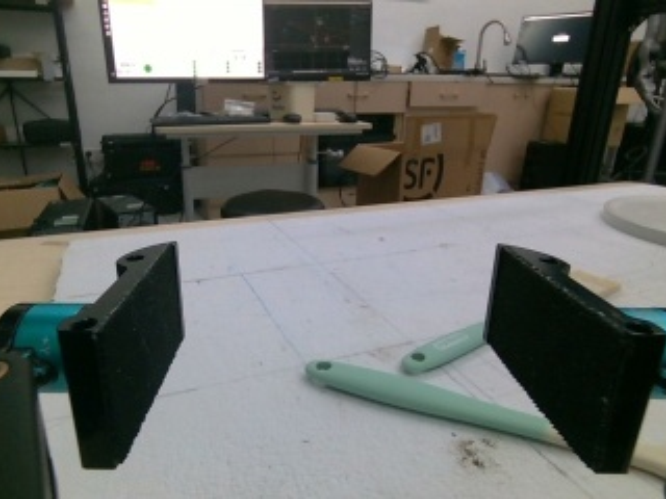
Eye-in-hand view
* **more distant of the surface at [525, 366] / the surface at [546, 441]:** surface at [546, 441]
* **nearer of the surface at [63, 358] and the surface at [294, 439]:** surface at [63, 358]
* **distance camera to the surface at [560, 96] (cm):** 332.8
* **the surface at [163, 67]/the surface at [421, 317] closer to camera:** surface at [421, 317]
